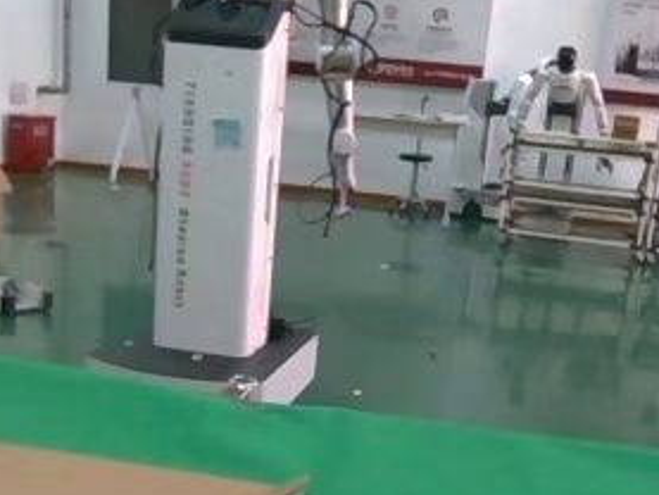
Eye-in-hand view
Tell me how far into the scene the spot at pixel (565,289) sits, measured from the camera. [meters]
5.130 m
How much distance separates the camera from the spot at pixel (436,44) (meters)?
6.717 m
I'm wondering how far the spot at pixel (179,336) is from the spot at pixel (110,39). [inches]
188.7 in
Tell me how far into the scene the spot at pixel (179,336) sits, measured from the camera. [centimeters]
271.0 cm
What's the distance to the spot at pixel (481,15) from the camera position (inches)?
260.6 in
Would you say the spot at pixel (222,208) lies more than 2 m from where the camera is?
Yes
